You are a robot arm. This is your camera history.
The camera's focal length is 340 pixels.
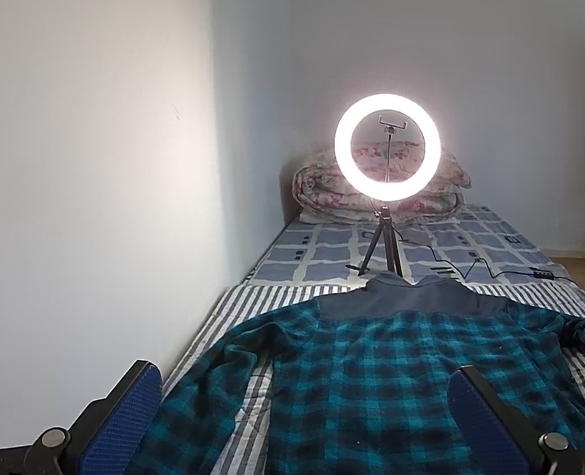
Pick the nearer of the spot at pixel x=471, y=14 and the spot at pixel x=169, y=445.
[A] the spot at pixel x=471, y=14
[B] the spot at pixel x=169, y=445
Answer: [B]
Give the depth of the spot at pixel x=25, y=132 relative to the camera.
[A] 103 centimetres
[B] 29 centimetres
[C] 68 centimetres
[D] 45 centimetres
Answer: [B]
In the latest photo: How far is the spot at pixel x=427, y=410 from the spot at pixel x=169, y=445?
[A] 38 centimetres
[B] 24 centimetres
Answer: [A]
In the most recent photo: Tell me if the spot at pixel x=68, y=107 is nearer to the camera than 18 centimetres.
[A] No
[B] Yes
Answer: [A]
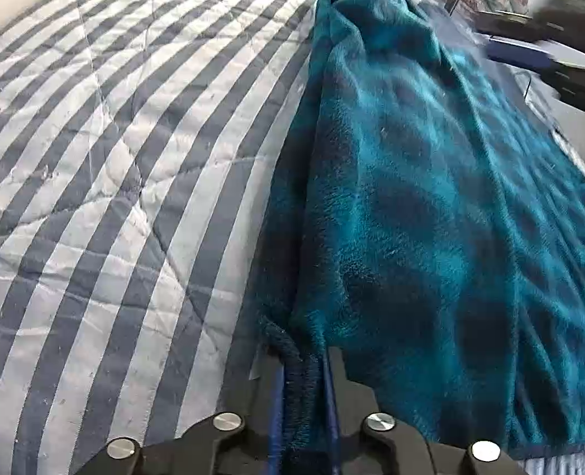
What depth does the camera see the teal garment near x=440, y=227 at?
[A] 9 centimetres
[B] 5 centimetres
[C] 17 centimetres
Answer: [C]
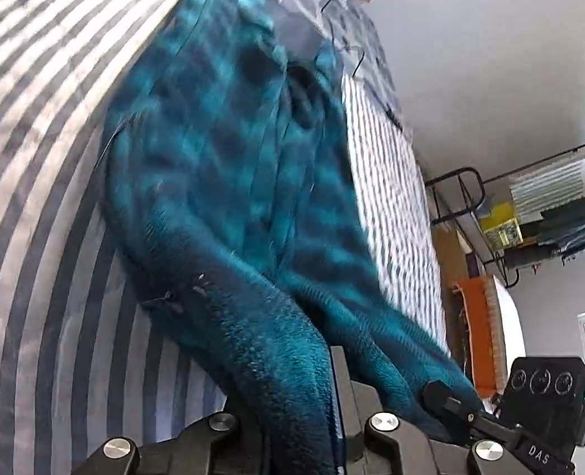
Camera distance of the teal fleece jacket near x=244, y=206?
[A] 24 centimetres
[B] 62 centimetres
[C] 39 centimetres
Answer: [A]
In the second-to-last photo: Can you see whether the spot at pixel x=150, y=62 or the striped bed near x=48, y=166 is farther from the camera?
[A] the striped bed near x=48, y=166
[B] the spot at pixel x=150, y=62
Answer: [B]
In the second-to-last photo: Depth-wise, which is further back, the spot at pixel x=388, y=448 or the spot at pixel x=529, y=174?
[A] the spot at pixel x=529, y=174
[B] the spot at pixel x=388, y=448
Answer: [A]
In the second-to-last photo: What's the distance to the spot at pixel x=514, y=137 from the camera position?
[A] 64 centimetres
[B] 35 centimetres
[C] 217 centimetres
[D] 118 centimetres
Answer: [B]
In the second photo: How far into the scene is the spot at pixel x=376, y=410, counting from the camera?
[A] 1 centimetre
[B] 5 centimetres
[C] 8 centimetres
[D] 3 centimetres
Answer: [C]
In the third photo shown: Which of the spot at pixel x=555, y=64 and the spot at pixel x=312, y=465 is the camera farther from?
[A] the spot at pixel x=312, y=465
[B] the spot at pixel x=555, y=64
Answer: [B]
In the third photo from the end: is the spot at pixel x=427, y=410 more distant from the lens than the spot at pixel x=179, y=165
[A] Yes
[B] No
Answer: [B]
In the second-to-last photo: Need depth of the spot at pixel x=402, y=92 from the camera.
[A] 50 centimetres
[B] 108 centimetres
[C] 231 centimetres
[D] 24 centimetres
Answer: [D]
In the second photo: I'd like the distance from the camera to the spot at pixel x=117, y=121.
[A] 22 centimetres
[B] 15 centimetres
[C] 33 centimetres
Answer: [B]
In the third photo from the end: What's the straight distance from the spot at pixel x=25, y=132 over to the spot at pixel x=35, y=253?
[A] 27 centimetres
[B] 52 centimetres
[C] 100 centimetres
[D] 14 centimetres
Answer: [D]
